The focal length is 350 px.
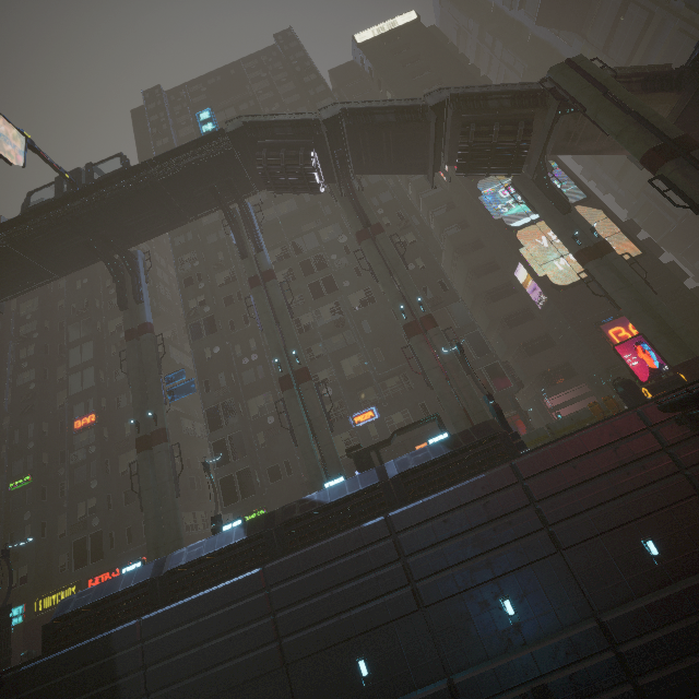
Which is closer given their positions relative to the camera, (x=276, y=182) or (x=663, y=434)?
(x=663, y=434)

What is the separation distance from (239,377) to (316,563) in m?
20.1

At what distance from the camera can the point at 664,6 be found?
4016 centimetres

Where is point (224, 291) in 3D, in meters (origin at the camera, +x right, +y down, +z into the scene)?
(-12.98, -6.07, 36.28)

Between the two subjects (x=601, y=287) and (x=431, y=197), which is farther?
(x=431, y=197)

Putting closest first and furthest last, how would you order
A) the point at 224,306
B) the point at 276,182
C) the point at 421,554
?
the point at 421,554, the point at 276,182, the point at 224,306

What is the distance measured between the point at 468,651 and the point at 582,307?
2540cm

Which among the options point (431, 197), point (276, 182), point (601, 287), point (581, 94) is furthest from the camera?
point (431, 197)

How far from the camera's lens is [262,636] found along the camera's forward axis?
14.6 m

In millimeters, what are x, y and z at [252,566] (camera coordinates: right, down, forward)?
(-4663, 10458, 16859)

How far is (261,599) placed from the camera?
1509 centimetres

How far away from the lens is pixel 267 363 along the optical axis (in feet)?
106

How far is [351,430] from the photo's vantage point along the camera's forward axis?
28609mm

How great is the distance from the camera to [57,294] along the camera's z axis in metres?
40.6

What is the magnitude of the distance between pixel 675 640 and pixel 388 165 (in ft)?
96.7

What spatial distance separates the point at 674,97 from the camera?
20.7 meters

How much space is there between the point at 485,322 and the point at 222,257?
28.4 m

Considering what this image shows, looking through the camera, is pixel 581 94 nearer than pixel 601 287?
Yes

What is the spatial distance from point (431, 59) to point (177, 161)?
36862 millimetres

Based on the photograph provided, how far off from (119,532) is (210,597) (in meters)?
18.8

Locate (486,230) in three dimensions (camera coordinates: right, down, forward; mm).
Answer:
(13518, -11687, 34469)

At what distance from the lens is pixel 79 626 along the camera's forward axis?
647 inches

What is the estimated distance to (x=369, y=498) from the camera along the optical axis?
1661 centimetres
